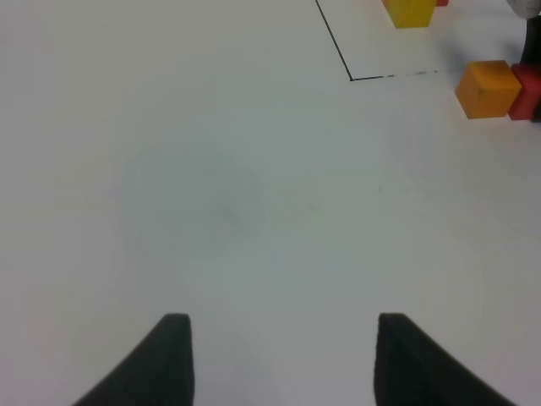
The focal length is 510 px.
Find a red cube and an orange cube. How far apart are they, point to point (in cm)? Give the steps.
Red cube: pixel (526, 92), depth ≈ 49.8 cm
Orange cube: pixel (488, 89), depth ≈ 49.4 cm
Offset in the image plane ≈ 3.8 cm
Depth offset = 49.8 − 49.4 = 0.4 cm
Distance = √(offset in the image plane² + depth offset²) = √(3.8² + 0.4²) = 3.8 cm
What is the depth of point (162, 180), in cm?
45.3
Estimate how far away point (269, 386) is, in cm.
34.8
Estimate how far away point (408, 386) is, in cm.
9.8
